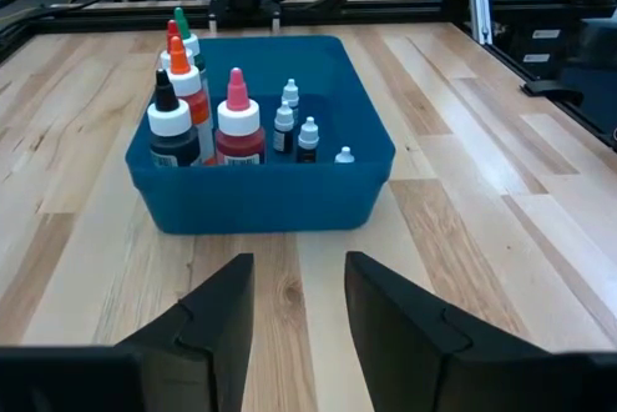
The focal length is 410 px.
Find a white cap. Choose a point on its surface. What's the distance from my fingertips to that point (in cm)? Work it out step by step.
Where the fingertips would meet: pixel (303, 273), depth: about 11.0 cm
White cap: pixel (170, 122), depth: about 26.3 cm
Forward = object depth - fingertip depth = 26.3 - 11.0 = 15.3 cm
Right of the fingertips: about -7.2 cm
Down from the fingertips: about -7.1 cm
Straight-line distance = sqrt(forward^2 + right^2 + down^2) = sqrt(15.3^2 + (-7.2)^2 + (-7.1)^2) = 18.3 cm
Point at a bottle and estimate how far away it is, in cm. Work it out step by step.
Location: (242, 134)
Edge pixels: (240, 70), (240, 164)
Apparent span = 164 - 70 = 94 px
Real span: about 6.1 cm
Depth = focal length * real span / apparent span = 410 * 6.1 / 94 = 26.6 cm
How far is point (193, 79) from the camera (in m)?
0.307
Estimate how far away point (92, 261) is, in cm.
29.6
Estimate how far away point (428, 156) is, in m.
0.393
